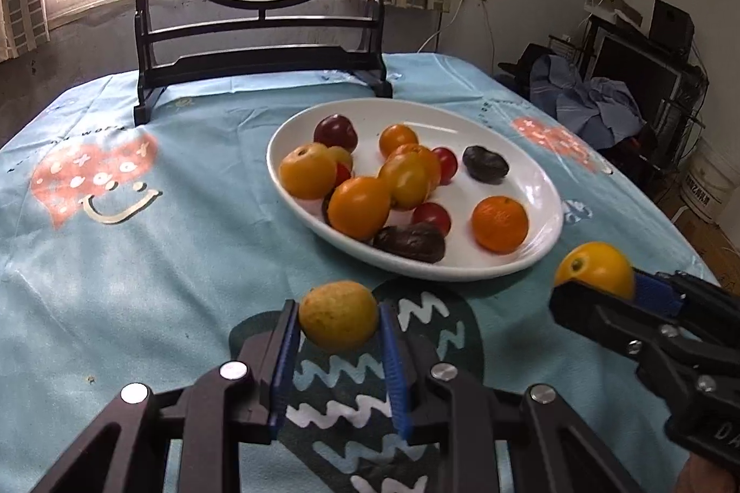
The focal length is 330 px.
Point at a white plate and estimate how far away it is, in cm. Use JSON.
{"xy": [542, 195], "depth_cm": 26.2}
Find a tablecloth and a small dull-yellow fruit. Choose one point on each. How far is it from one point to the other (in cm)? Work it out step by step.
Tablecloth: pixel (66, 286), depth ≈ 17.3 cm
Small dull-yellow fruit: pixel (339, 314), depth ≈ 10.8 cm
Gap across the image ≈ 19.0 cm
Depth gap = 17.3 - 10.8 = 6.5 cm
Total distance = sqrt(gap across the image^2 + depth gap^2) = sqrt(19.0^2 + 6.5^2) = 20.1 cm
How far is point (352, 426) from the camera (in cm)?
14.0
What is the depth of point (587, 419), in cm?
13.1
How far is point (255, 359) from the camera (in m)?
0.087
